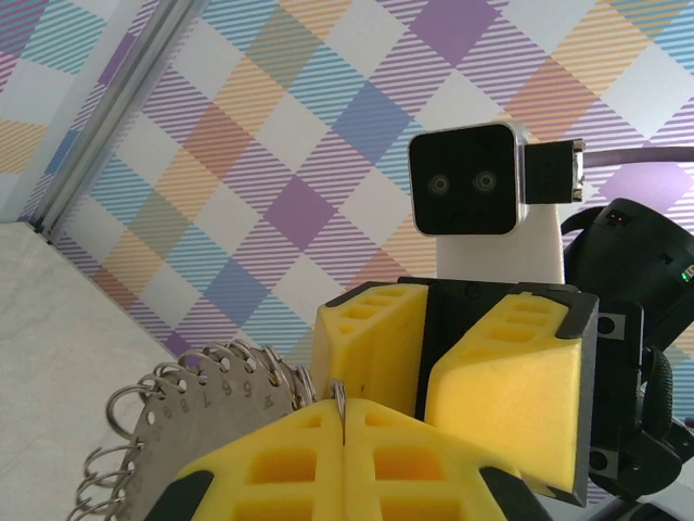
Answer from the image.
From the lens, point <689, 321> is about 22 centimetres away.
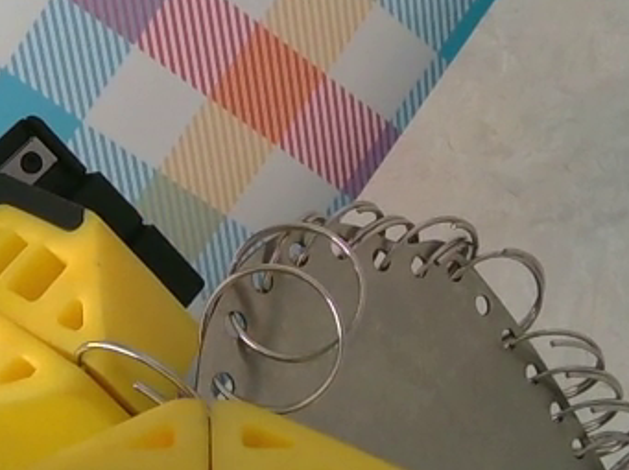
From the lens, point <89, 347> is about 11 centimetres away.
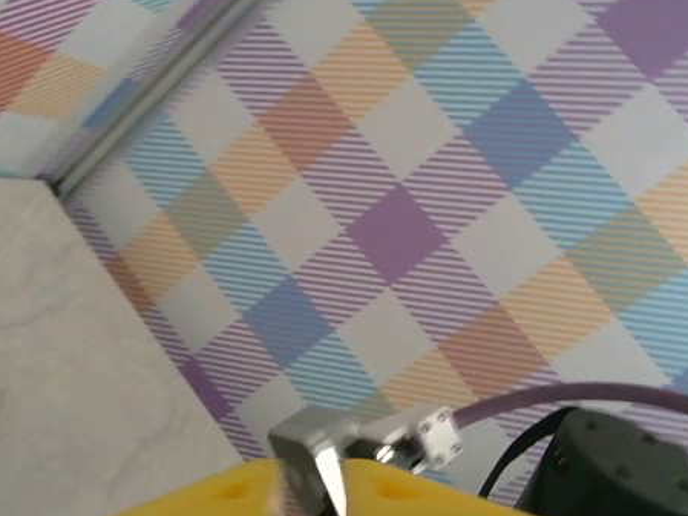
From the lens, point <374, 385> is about 74 centimetres away.
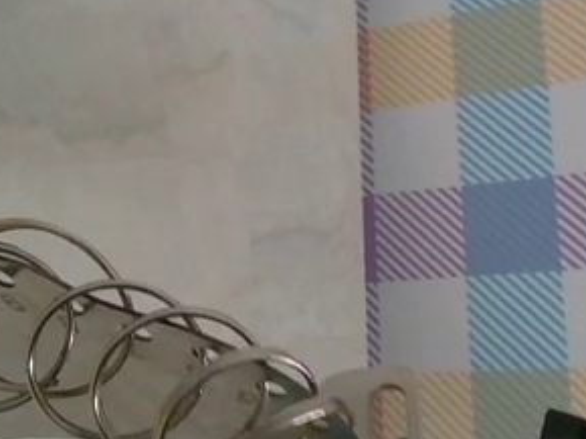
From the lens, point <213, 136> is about 49 centimetres away.
